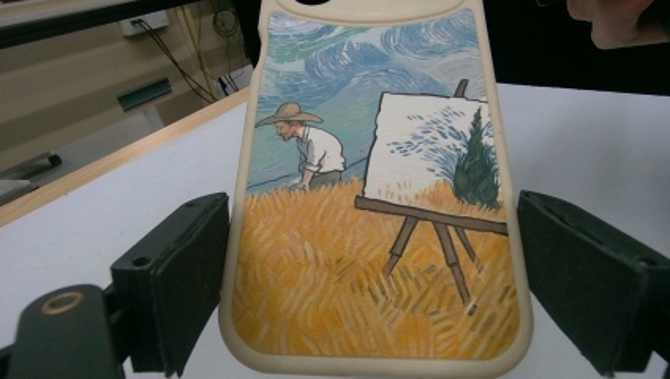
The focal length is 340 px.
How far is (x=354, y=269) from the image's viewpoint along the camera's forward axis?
8.0cm

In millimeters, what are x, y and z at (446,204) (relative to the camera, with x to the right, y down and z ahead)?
(28, 4, 86)

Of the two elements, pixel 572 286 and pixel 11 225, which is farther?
pixel 11 225

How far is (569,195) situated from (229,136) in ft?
1.088

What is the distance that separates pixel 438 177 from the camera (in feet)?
0.293

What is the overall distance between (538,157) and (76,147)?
232.9cm

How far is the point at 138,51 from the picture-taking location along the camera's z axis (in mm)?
1290

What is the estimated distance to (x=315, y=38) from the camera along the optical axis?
0.110 m

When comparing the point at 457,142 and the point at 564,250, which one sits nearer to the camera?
the point at 564,250

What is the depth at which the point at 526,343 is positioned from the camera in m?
0.075

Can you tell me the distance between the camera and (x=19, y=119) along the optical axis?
3.589 feet

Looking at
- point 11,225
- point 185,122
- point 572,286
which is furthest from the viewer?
point 185,122

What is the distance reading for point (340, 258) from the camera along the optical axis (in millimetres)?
81

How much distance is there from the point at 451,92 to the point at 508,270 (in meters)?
0.052

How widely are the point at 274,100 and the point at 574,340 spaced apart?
0.094 meters

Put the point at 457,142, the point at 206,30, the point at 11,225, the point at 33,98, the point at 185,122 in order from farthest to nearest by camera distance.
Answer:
the point at 206,30
the point at 33,98
the point at 185,122
the point at 11,225
the point at 457,142

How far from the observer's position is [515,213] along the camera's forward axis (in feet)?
0.286

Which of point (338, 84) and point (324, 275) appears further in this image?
point (338, 84)

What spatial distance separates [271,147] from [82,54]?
1434 mm

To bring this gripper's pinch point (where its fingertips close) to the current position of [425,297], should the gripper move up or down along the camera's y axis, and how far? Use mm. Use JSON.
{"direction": "down", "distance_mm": 17}

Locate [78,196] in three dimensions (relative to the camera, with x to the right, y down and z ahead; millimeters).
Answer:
(-250, 7, 330)

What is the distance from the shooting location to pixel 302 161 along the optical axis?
0.303 ft

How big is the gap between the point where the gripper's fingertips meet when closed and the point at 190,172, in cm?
27.4

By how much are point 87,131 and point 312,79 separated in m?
1.476

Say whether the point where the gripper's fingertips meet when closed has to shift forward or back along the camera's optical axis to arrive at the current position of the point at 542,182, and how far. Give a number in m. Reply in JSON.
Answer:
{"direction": "forward", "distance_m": 0.146}

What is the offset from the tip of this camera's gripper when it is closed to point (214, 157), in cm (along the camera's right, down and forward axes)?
(-13.7, -4.1, 24.6)

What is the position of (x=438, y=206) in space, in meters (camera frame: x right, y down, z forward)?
(0.026, 0.004, 0.086)
